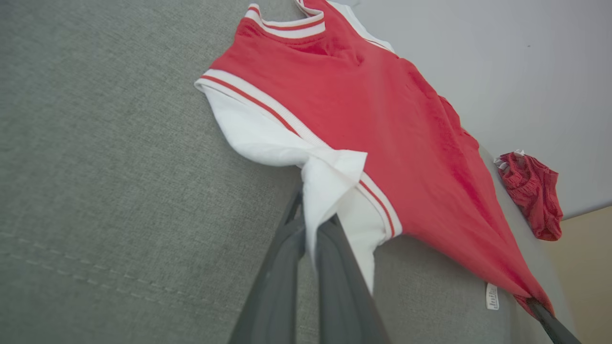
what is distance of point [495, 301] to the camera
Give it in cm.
Roughly 25.0 cm.
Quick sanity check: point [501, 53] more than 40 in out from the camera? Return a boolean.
False
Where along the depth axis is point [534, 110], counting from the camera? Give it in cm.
Roughly 63.3 cm.
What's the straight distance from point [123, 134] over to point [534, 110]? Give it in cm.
Roughly 92.8 cm.
